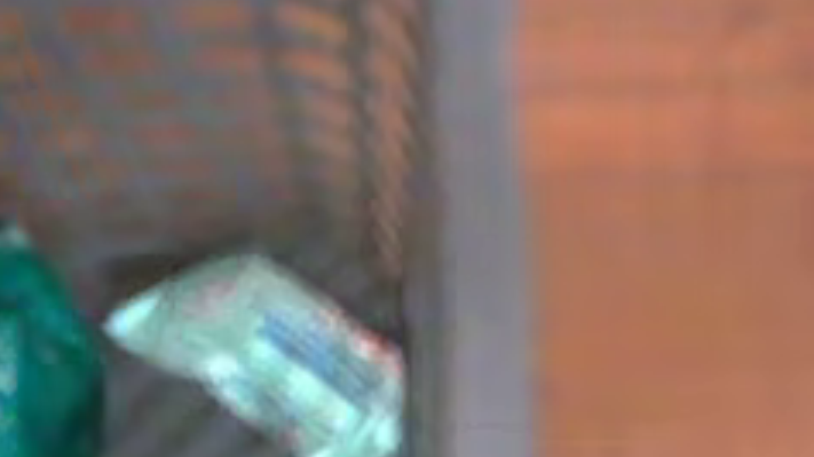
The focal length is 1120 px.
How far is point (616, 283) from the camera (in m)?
0.53
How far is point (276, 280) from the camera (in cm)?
47.7
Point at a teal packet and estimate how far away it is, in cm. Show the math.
Position in the image: (231, 324)
Endpoints: (231, 407), (328, 300)
Apparent span = sqrt((328 - 231)^2 + (407 - 300)^2) = 144 px
Physical span ≈ 6.2 cm
Depth = focal length * physical span / apparent span = 1120 * 6.2 / 144 = 48.2 cm
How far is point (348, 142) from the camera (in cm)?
42.3
